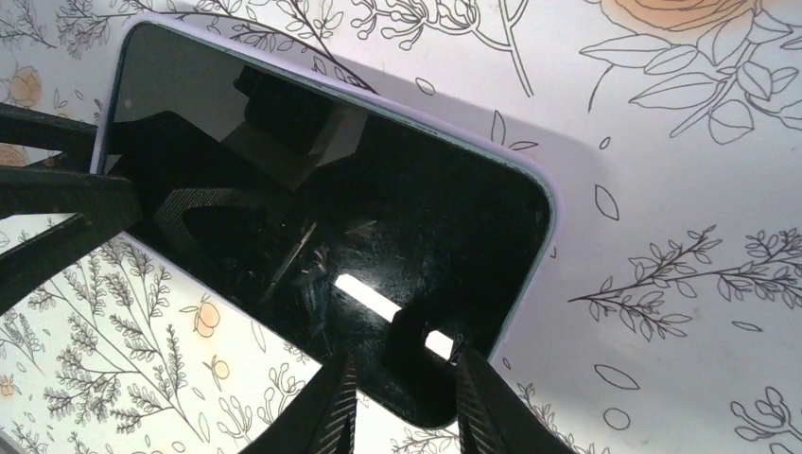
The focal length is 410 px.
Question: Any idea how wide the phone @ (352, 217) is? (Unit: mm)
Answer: 79

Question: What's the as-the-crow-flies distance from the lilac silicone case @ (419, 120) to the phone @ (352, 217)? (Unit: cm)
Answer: 3.3

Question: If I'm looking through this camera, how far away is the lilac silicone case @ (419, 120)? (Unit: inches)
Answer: 4.4

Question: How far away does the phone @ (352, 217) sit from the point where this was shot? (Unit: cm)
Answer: 11.6

